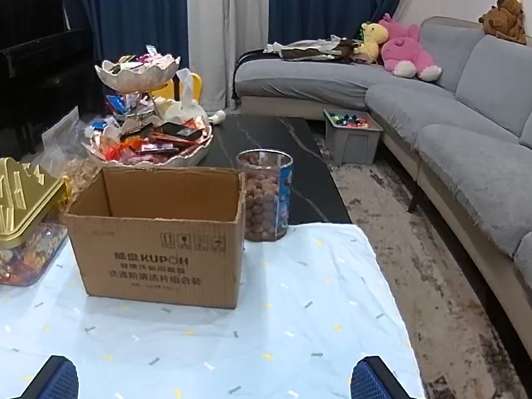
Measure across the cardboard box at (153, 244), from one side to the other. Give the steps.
Actual size ≈ 20.6 cm
Edge pixels: (150, 301), (158, 169)
Size in pixels = sqrt((158 - 150)^2 + (301 - 169)^2) = 132 px
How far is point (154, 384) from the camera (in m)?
0.45
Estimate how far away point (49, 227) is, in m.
0.64
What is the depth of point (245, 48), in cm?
256.5
